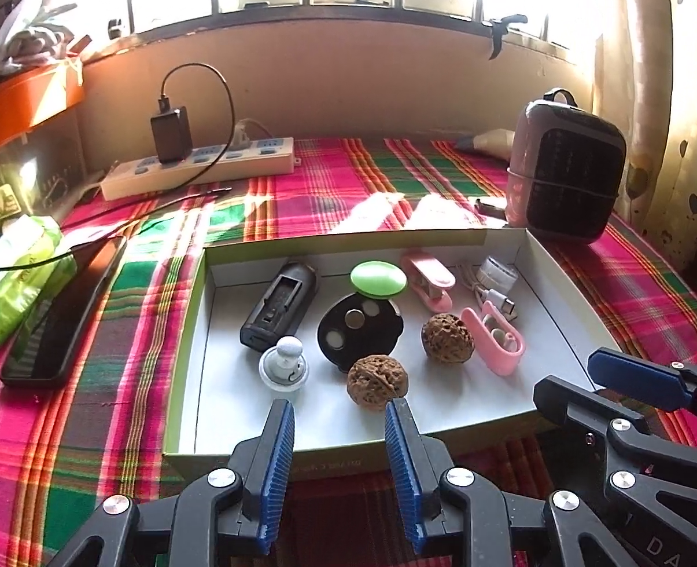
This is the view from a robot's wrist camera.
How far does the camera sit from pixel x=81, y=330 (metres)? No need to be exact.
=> Approx. 0.20 metres
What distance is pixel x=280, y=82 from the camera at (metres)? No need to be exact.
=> Approx. 0.48 metres
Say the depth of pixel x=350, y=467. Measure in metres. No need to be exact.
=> Approx. 0.14 metres
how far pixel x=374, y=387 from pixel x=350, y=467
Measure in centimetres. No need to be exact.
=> Approx. 4 centimetres
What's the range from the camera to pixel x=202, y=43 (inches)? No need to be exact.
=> Approx. 16 inches
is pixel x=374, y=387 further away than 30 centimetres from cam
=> Nope
